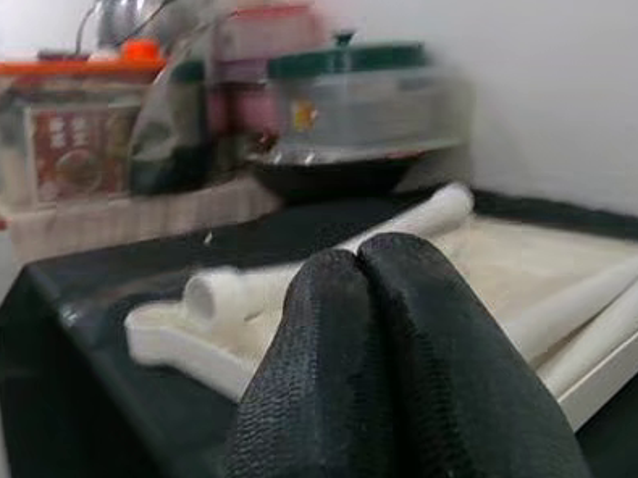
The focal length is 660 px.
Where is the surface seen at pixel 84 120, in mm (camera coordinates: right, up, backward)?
(-451, 231, -1267)

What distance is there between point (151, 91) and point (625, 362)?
1087mm

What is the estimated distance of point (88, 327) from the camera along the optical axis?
69.1 centimetres

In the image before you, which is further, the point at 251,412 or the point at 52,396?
the point at 52,396

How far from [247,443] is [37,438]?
3.256 feet

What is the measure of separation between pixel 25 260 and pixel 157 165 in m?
0.308

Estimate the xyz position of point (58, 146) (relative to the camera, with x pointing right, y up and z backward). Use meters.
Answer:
(-0.496, 0.179, -1.258)

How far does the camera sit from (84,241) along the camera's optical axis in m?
1.283

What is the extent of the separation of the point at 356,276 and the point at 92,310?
0.698 metres

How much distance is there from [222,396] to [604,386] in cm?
28.1

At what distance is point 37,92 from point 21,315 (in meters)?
0.516

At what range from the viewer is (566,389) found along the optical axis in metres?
0.435

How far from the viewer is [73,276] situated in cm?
85.7

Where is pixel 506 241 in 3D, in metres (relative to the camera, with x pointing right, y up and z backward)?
(0.237, -0.002, -0.827)

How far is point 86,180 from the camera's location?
1293mm

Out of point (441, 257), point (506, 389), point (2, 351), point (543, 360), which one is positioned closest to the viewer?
point (506, 389)

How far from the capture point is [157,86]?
132.6 centimetres

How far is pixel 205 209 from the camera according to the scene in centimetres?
138.3

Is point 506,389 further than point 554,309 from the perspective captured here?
No

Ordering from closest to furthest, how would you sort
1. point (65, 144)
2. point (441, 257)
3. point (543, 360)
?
1. point (441, 257)
2. point (543, 360)
3. point (65, 144)

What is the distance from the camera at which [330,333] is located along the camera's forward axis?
73mm

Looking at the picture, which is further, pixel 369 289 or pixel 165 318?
pixel 165 318

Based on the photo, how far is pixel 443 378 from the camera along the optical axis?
0.219 ft
